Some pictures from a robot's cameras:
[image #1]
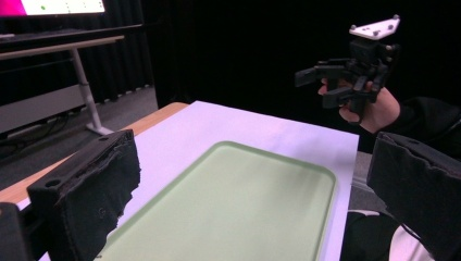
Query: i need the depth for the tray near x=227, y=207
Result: Roughly 39.4 centimetres
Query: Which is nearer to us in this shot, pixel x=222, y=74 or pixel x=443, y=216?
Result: Pixel x=443, y=216
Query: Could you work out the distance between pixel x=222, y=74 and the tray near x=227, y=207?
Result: Roughly 90.9 centimetres
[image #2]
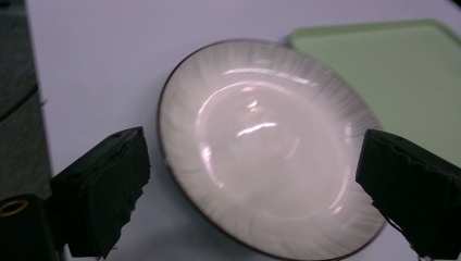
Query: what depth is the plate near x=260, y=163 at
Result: Roughly 18.6 centimetres
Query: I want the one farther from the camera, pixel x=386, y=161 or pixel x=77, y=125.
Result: Pixel x=77, y=125
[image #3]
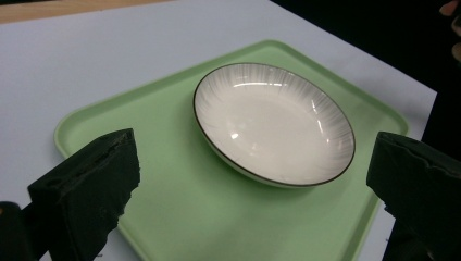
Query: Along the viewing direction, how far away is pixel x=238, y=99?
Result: Roughly 29.4 centimetres
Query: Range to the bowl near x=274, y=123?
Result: Roughly 28.7 centimetres
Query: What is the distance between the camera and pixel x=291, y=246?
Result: Roughly 19.7 centimetres
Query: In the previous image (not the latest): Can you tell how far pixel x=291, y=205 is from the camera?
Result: Roughly 17.2 centimetres
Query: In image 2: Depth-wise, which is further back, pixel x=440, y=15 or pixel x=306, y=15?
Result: Pixel x=440, y=15
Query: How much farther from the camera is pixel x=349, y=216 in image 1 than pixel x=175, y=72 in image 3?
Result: 11.5 centimetres
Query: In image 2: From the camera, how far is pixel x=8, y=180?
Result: Roughly 69.7 centimetres
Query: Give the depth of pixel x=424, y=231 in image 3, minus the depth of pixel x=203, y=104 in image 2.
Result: -12.8 centimetres
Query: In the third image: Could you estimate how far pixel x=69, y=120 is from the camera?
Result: Roughly 21.8 centimetres
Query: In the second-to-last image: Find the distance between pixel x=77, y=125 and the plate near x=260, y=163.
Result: Roughly 13.5 centimetres
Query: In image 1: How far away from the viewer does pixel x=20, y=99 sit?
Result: Roughly 178.6 centimetres
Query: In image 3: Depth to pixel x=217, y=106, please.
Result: Roughly 27.3 centimetres
